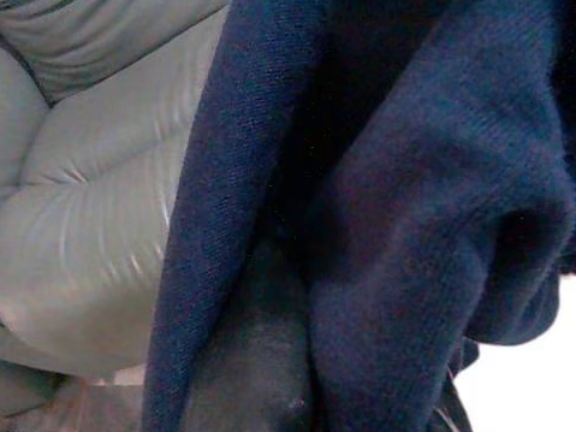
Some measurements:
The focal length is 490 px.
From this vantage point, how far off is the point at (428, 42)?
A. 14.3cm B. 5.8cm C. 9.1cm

B

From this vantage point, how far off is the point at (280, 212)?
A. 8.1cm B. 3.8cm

A

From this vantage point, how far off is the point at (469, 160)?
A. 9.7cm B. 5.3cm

B

